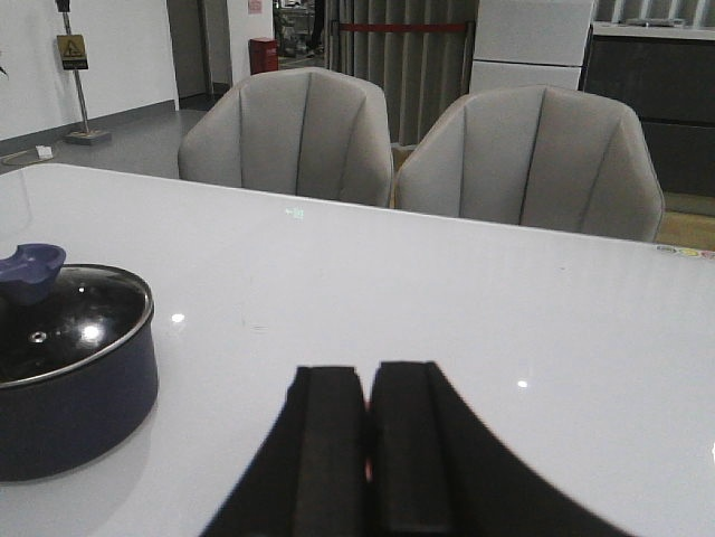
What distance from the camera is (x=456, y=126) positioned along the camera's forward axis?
110.3 cm

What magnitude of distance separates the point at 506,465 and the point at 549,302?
1.943 ft

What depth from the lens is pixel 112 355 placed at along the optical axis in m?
0.382

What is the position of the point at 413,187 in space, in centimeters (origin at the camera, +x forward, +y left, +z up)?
(108.2, -11.7, 13.4)

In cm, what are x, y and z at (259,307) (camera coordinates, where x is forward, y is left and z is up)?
(61.3, 10.5, -5.7)

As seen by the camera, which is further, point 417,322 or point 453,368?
point 417,322

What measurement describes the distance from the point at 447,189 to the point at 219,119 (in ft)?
1.714

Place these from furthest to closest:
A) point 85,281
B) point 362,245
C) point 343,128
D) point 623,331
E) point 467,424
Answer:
point 343,128, point 362,245, point 623,331, point 85,281, point 467,424

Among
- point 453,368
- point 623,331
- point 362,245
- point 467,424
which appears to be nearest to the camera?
point 467,424

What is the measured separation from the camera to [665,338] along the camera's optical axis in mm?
574

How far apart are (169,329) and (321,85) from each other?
2.626 feet

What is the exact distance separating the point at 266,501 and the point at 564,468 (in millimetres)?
400

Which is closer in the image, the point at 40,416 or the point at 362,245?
the point at 40,416

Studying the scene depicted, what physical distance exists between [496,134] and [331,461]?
1094mm

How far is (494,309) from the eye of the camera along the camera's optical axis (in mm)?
620

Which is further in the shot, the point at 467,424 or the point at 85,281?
the point at 85,281

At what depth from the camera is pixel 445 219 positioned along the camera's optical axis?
86.6cm

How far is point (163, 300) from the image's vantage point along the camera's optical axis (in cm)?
62.4

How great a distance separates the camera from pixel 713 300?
0.645 metres

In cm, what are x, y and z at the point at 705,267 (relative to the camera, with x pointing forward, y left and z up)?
(72.3, -45.7, -1.6)

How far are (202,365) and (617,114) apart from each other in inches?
34.60

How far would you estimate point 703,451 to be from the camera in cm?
43.1

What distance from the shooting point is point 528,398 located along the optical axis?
48.3 cm
